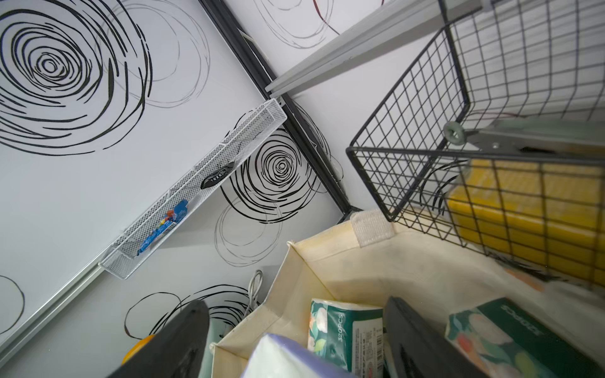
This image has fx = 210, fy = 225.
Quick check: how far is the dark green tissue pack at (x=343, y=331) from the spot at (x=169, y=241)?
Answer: 472 millimetres
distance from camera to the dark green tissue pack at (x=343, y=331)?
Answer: 208 millimetres
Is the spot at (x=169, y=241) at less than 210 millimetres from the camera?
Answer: Nope
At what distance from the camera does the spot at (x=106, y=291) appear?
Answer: 471 millimetres
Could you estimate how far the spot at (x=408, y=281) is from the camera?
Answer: 226 millimetres
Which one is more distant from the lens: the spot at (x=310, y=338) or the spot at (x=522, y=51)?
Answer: The spot at (x=310, y=338)
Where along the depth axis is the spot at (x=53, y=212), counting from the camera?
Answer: 412 millimetres
